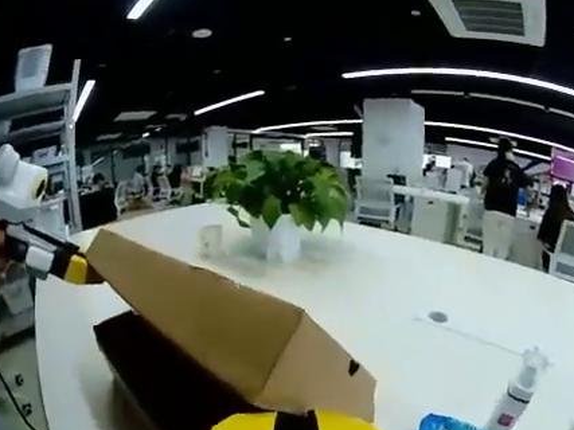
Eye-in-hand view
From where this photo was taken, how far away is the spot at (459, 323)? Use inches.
16.8 in
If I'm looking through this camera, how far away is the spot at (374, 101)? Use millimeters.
5351 mm
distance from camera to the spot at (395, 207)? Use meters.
3.267 m
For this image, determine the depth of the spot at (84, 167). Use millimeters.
4816 mm
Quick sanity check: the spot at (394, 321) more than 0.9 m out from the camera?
No
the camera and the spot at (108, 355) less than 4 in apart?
No
